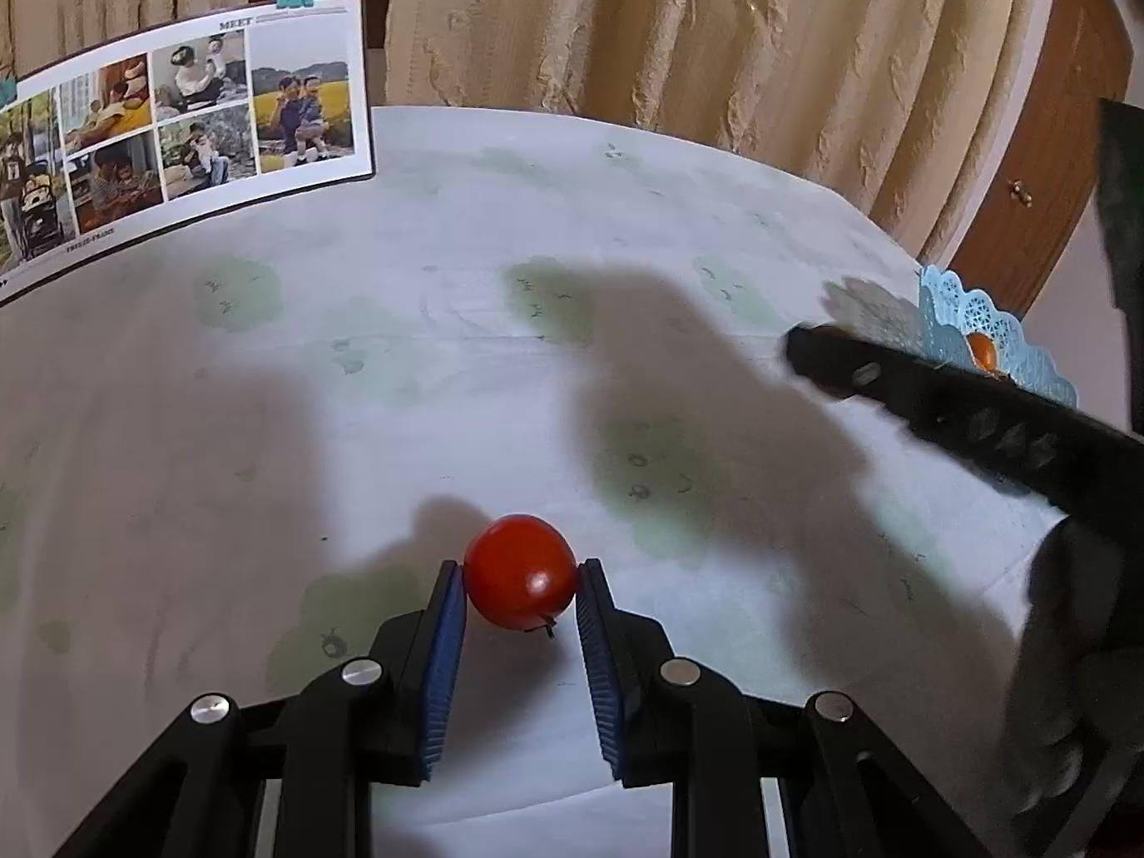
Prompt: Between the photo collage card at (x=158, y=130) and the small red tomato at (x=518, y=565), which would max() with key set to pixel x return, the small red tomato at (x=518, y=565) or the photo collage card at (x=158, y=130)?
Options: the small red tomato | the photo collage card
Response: the small red tomato

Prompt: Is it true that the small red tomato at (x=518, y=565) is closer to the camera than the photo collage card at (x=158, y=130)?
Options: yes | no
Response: yes

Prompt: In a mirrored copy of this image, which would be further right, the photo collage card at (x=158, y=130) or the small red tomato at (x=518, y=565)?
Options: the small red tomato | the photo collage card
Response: the photo collage card

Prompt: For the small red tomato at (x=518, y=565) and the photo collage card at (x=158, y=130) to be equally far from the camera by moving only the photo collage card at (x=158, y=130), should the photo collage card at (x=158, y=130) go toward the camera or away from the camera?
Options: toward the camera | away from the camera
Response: toward the camera

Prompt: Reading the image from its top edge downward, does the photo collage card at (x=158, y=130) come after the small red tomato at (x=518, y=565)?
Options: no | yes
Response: no

